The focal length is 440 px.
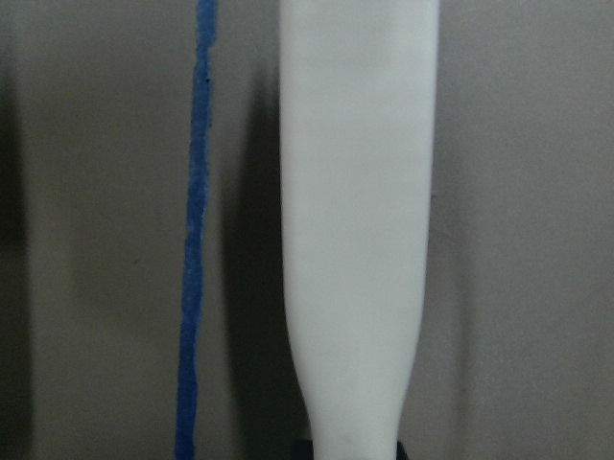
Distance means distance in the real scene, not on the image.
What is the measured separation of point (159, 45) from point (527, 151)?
0.18m

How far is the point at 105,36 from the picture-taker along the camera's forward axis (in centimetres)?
21.0

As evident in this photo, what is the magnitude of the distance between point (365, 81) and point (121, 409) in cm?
19.5

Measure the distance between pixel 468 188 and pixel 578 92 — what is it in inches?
2.62

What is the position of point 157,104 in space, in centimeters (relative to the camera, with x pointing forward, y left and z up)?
(21.0, 7.1, 5.9)

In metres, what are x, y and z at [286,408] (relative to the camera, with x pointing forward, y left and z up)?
(0.212, 0.010, -0.086)

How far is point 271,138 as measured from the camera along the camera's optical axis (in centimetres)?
20.9

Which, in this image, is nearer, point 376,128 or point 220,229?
point 376,128

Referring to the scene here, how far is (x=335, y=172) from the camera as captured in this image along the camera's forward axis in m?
0.11

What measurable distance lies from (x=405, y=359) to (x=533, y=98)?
152mm

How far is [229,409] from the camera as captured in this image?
0.21 metres

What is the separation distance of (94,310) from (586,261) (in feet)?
0.77

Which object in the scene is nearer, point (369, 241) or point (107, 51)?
point (369, 241)

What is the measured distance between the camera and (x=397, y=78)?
0.342ft

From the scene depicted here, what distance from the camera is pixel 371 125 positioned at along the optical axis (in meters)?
0.11

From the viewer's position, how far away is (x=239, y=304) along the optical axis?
0.694 feet

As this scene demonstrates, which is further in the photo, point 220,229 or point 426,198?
point 220,229

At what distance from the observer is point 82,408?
216mm

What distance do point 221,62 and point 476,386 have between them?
0.637ft

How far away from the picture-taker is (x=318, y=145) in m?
0.11

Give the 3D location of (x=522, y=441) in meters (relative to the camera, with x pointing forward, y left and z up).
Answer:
(0.209, -0.101, -0.101)
